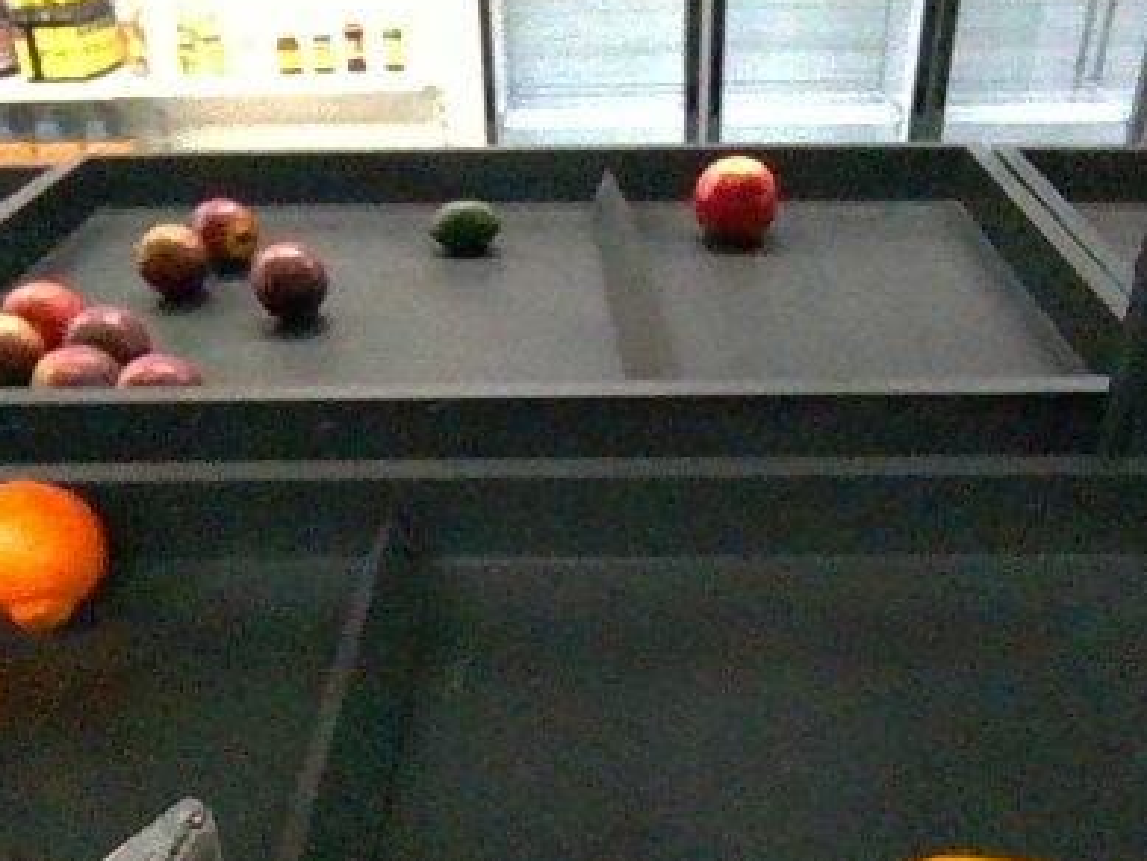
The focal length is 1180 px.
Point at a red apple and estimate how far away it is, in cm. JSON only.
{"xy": [735, 193], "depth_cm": 138.4}
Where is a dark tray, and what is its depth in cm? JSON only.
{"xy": [933, 355], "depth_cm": 112.1}
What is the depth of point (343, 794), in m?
0.629
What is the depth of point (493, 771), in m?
0.694
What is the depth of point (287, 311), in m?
1.235
